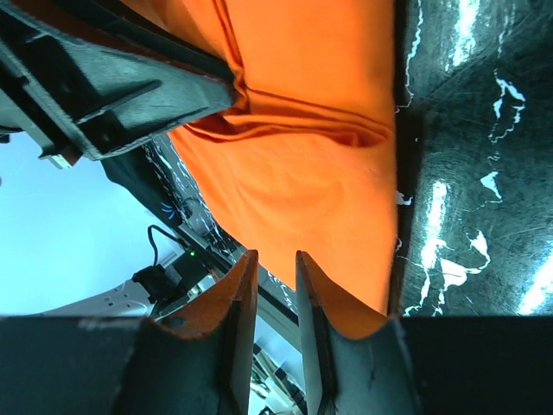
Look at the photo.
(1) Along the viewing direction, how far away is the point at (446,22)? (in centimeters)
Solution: 10.0 cm
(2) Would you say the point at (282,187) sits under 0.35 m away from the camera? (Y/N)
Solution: Y
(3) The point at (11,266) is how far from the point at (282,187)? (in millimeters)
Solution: 767 mm
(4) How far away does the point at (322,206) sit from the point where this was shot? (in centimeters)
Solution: 18.7 cm
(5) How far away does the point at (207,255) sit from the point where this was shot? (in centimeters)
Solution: 62.4 cm
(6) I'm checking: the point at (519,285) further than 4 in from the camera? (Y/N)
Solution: Y
